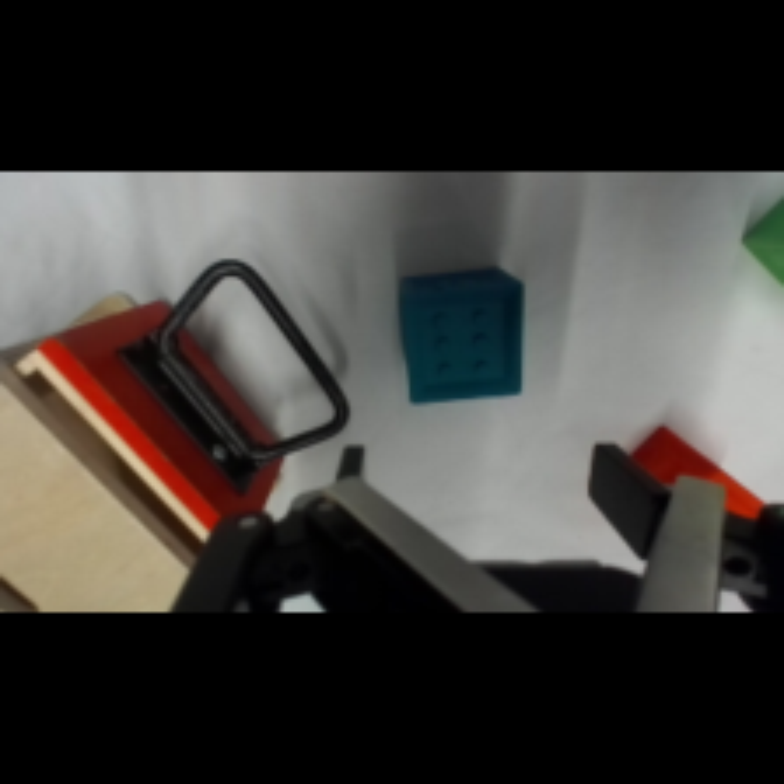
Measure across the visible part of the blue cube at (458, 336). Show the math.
True span ≈ 5.4 cm
Edges: (404, 336), (519, 336)
Apparent span = 519 - 404 = 115 px
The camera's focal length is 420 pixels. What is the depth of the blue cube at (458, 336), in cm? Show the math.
Depth = focal length × true span / apparent span = 420 × 5.4 / 115 = 19.7 cm
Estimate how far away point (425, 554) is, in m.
0.084
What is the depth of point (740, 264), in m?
0.232
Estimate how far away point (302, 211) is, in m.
0.225
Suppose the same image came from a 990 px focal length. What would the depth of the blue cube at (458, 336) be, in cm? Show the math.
Depth = focal length × true span / apparent span = 990 × 5.4 / 115 = 46.5 cm
